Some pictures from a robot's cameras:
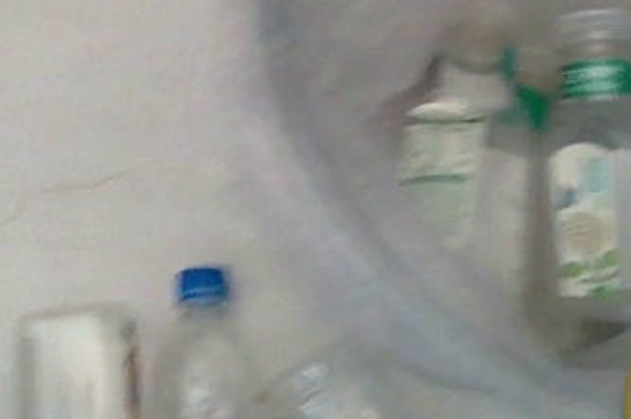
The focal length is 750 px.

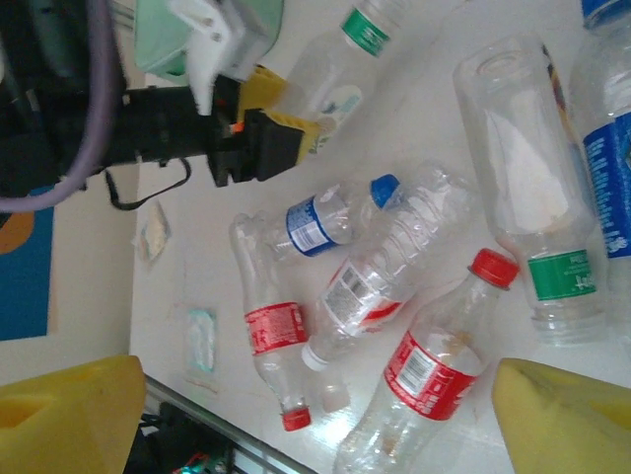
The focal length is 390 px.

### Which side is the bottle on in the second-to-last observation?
right

